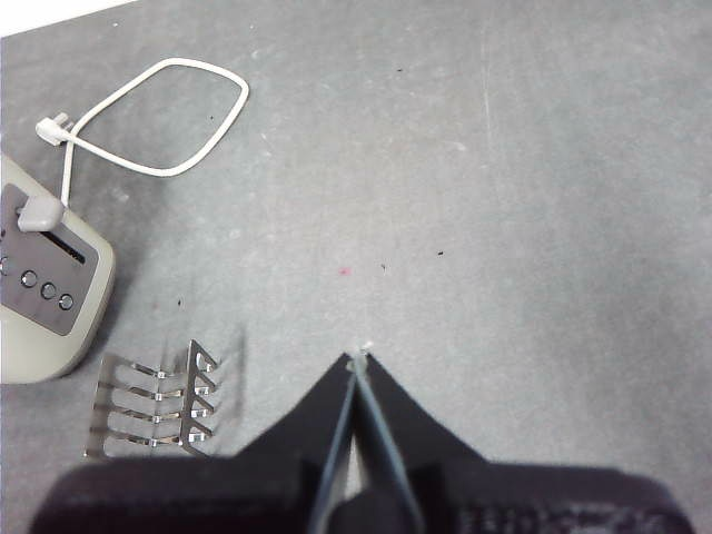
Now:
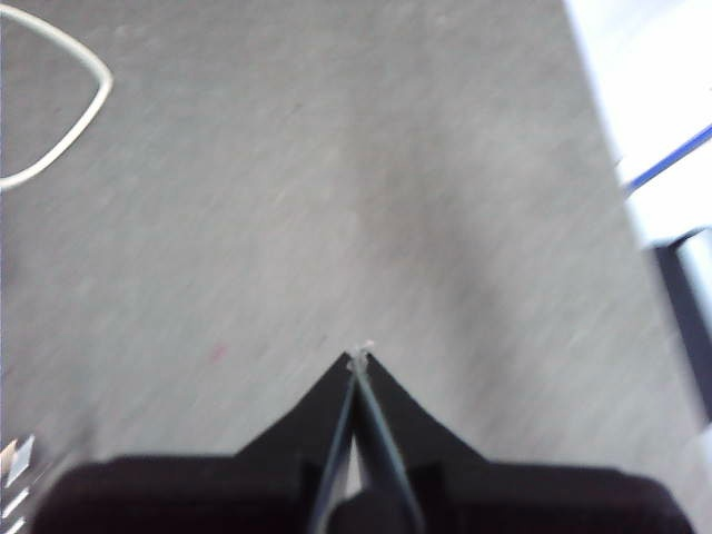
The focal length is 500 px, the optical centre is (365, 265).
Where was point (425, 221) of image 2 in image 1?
[539, 135]
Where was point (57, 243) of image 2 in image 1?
[213, 207]
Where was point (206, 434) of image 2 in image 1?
[335, 342]
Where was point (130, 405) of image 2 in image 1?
[270, 322]
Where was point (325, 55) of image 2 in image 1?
[421, 25]
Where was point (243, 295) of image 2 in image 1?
[361, 225]
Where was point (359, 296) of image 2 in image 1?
[475, 211]
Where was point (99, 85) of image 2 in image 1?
[239, 93]
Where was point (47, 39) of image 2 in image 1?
[203, 72]
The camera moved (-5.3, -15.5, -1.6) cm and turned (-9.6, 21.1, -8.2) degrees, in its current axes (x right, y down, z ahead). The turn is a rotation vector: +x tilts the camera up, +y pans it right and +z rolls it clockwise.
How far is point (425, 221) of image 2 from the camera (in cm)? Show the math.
In image 1: (539, 135)
Lens distortion: small
Without the rotation = (539, 135) rotated by (9.6, -21.1, 8.2) degrees = (375, 65)
Shift in y = 65 - 221 = -156 px
Pixels from centre = 65 - 265 = -200 px
Depth = (focal length * move down - pixels from centre * move ahead) / shift = (500 * (-15.5) - (-200) * (-1.6)) / (-156) = (-7750 - 320) / (-156) = -8070 / (-156) = 51.7 cm
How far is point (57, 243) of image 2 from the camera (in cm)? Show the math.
In image 1: (213, 207)
Lens distortion: small
Without the rotation = (213, 207) rotated by (9.6, -21.1, 8.2) degrees = (-18, 54)
Shift in y = 54 - 243 = -189 px
Pixels from centre = 54 - 265 = -211 px
Depth = (focal length * move down - pixels from centre * move ahead) / shift = (500 * (-15.5) - (-211) * (-1.6)) / (-189) = (-7750 - 337.6) / (-189) = -8087.6 / (-189) = 42.8 cm
